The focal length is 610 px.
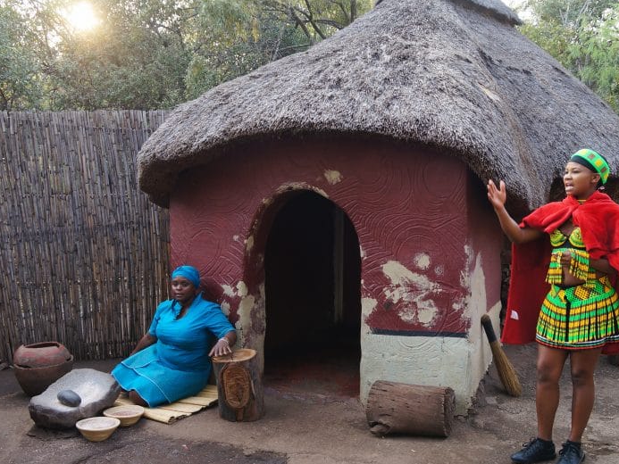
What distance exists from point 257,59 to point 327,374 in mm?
8182

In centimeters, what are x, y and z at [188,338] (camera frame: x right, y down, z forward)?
(-85, 75, 436)

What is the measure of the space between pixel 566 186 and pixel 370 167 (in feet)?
4.38

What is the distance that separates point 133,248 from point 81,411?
1.94 meters

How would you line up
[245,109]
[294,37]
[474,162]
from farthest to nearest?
1. [294,37]
2. [245,109]
3. [474,162]

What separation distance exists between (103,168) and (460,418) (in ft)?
11.9

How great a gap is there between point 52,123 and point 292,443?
3412 mm

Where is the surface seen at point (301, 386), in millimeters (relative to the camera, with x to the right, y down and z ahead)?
(-60, 1186, 4744)

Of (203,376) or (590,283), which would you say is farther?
(203,376)

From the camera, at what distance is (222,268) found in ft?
15.2

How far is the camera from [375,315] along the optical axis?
13.5ft

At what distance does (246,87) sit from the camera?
4.76 metres

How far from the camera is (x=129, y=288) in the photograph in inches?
221

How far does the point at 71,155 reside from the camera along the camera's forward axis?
534 centimetres

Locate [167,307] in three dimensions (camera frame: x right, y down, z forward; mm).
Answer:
(-1042, 553, 4552)

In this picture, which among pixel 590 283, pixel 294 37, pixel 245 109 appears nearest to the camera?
pixel 590 283

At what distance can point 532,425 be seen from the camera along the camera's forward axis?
3936 mm

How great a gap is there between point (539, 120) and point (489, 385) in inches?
85.0

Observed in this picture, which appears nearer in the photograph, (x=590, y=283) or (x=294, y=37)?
(x=590, y=283)

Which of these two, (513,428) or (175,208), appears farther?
(175,208)

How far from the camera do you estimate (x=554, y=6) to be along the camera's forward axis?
646 inches

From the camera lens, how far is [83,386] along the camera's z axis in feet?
13.6

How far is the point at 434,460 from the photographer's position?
3432mm
